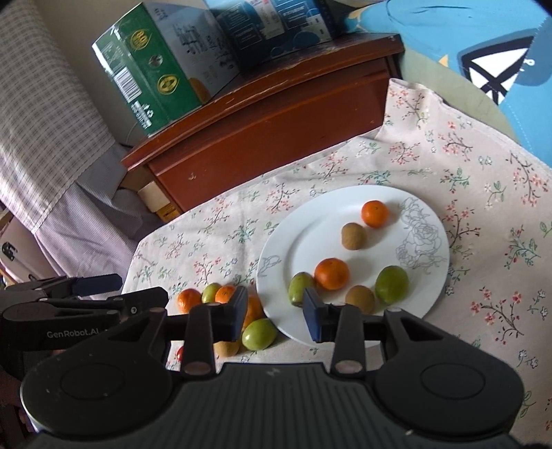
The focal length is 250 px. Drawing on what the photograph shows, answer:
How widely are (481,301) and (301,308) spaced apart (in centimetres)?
17.0

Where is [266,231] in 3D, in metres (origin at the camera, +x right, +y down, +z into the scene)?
(-0.007, 0.000, 0.348)

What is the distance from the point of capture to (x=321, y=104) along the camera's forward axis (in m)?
0.348

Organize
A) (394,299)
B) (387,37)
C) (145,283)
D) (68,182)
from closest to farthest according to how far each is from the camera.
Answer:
(394,299)
(387,37)
(145,283)
(68,182)

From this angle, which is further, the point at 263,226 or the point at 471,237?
the point at 263,226

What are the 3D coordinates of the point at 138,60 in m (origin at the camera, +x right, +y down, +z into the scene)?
(-0.192, -0.245, 0.269)

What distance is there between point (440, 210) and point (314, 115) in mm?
230

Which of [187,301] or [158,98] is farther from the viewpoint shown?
[158,98]

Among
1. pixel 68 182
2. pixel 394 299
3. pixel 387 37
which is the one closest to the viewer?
pixel 394 299

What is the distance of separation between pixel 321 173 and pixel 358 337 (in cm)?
34.2

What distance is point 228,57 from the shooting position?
1.587ft

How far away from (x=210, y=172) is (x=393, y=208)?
0.294m

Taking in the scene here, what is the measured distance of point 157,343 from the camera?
2.64 inches

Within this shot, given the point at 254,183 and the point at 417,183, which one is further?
the point at 254,183

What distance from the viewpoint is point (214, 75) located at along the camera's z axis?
15.30 inches

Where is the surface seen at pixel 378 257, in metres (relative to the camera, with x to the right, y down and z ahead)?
(0.107, 0.026, 0.241)

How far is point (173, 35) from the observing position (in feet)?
0.905

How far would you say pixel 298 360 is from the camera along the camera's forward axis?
0.680 feet

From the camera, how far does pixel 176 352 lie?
0.870 ft

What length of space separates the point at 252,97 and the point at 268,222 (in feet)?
0.589

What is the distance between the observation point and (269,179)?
0.418m

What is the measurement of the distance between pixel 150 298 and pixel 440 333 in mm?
192

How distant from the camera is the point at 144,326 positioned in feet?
0.250
